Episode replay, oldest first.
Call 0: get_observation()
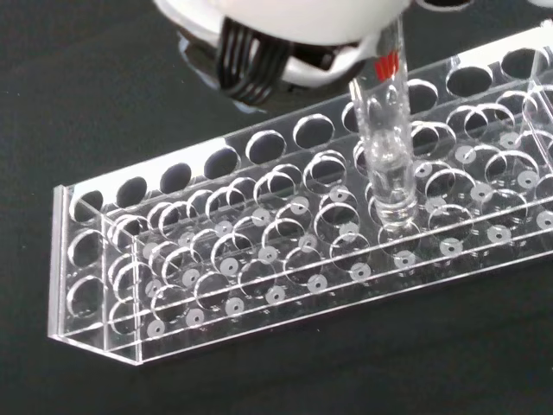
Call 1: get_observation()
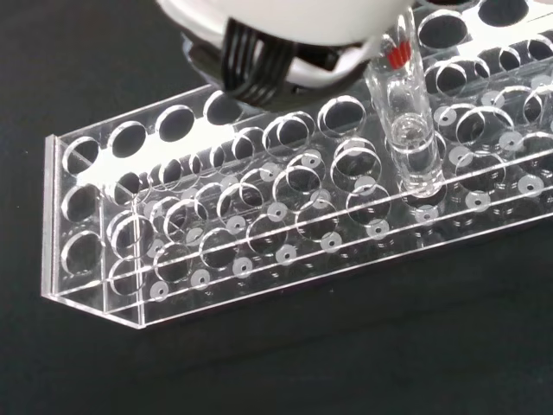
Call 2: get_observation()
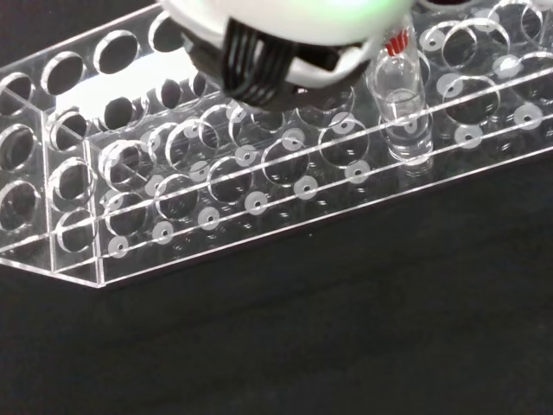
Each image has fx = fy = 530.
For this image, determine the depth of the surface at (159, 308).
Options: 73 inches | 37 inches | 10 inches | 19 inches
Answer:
10 inches
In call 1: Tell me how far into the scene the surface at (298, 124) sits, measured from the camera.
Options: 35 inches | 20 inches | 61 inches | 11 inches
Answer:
11 inches
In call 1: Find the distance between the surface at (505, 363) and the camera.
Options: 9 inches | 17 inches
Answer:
9 inches
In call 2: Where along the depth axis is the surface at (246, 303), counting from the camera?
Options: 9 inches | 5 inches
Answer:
9 inches
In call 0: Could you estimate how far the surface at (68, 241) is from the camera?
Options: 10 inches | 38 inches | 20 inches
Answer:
10 inches
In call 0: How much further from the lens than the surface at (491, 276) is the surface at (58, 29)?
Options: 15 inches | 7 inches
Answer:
7 inches
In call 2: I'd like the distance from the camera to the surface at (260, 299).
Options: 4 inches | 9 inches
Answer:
9 inches
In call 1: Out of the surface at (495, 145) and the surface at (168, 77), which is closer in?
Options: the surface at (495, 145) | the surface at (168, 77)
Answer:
the surface at (495, 145)
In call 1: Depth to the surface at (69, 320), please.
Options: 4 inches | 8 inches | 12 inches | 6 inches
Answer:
12 inches
